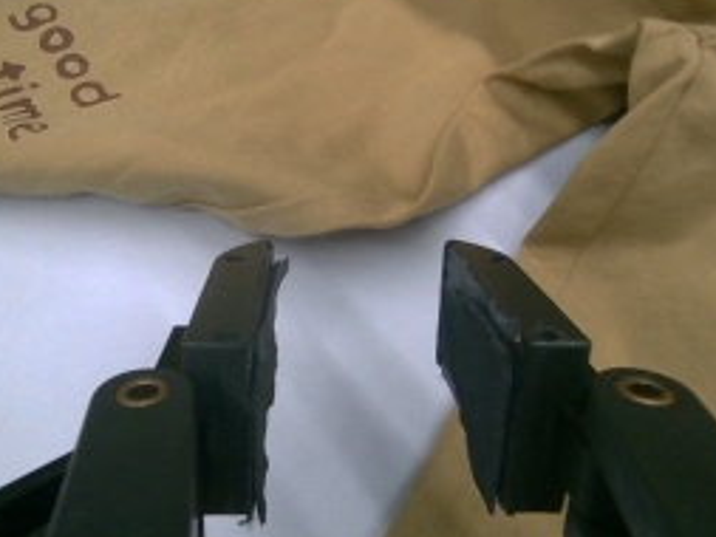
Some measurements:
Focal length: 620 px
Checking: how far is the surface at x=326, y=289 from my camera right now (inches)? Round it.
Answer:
6 inches
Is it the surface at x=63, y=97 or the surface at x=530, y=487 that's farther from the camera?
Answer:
the surface at x=63, y=97
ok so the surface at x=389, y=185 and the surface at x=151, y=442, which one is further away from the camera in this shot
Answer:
the surface at x=389, y=185
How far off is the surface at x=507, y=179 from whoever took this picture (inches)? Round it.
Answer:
6 inches
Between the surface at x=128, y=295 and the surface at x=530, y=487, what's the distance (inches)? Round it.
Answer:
4 inches
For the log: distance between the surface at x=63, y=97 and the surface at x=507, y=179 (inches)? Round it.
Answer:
5 inches
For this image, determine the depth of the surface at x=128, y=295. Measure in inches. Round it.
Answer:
6 inches
